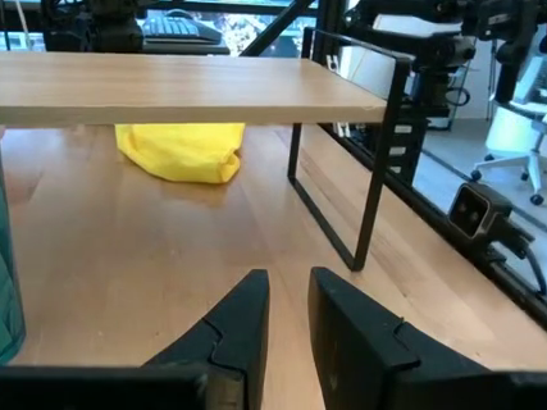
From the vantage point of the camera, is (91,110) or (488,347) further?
(488,347)

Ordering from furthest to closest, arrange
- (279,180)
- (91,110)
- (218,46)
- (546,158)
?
(546,158) > (218,46) > (279,180) > (91,110)

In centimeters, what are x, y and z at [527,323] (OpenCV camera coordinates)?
(20.4, 9.6, 34.0)

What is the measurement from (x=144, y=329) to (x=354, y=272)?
0.191m

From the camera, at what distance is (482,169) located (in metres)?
2.298

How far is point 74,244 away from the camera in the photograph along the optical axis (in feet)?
1.227

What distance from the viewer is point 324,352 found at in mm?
88

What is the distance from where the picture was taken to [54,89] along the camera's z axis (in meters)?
0.279

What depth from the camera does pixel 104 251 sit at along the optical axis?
1.201 ft

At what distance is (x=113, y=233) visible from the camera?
39.3cm

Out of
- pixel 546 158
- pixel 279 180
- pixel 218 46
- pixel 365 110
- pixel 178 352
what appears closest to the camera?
pixel 178 352

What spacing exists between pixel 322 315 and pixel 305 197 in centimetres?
41.4

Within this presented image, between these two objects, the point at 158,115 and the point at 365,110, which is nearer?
the point at 158,115

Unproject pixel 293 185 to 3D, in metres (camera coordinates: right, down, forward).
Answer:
(0.025, -0.025, 0.530)

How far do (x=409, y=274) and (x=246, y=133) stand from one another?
1.327 feet

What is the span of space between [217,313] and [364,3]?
0.958m

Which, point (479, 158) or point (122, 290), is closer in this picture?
point (122, 290)

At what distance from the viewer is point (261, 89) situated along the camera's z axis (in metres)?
0.329

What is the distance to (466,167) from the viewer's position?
2378 mm

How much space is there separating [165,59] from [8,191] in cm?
23.8

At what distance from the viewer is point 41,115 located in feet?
0.812

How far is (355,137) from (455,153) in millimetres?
2122

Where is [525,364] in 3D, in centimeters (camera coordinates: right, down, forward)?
(18.0, 11.4, 30.0)
